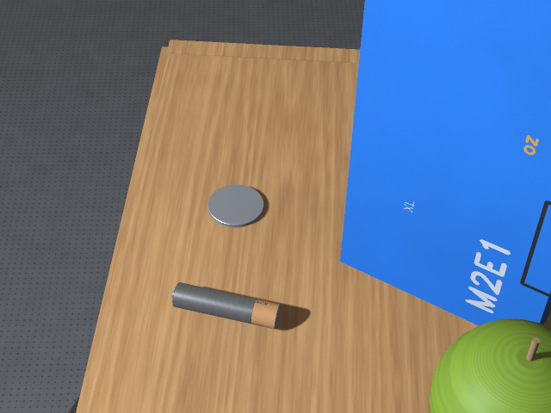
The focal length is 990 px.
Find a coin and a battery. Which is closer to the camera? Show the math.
Coin: pixel (236, 206), depth: about 45.1 cm
Battery: pixel (226, 305), depth: about 40.2 cm
Depths: 40.2 < 45.1
Answer: battery
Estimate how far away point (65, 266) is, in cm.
201.5
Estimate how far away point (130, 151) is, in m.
2.253
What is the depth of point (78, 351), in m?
1.871
